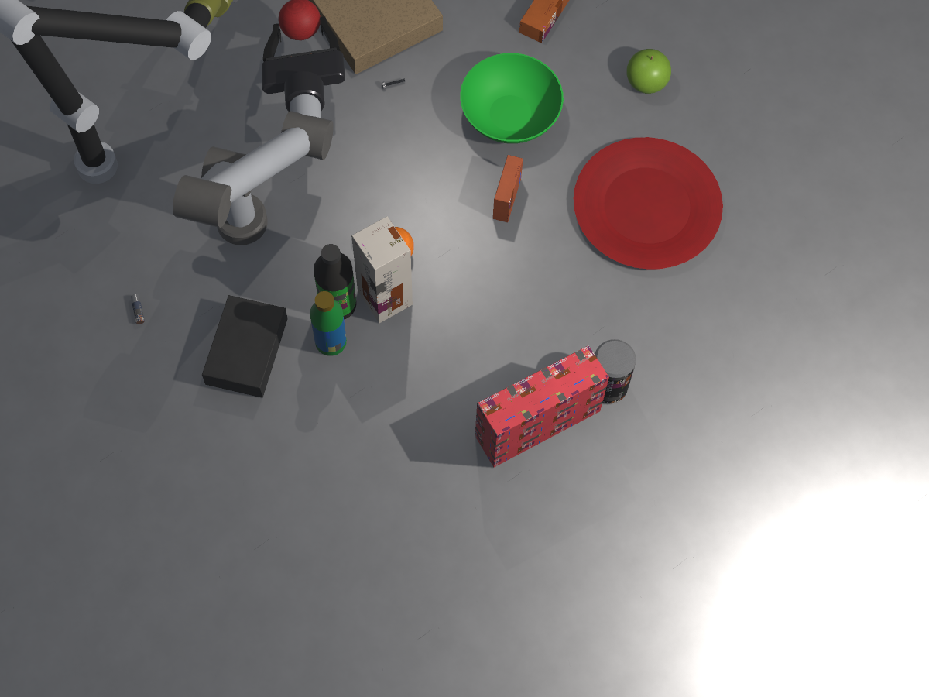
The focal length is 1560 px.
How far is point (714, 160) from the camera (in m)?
2.754
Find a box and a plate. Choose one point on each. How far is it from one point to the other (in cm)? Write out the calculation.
Box: pixel (507, 188), depth ~ 264.3 cm
Plate: pixel (648, 203), depth ~ 271.4 cm
Offset across the image ~ 24.7 cm
Depth offset = 271.4 - 264.3 = 7.1 cm
Total distance = sqrt(offset across the image**2 + depth offset**2) = sqrt(24.7**2 + 7.1**2) = 25.7 cm
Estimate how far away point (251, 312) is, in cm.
257.6
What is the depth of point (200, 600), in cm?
243.0
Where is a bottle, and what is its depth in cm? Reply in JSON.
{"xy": [327, 324], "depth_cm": 248.6}
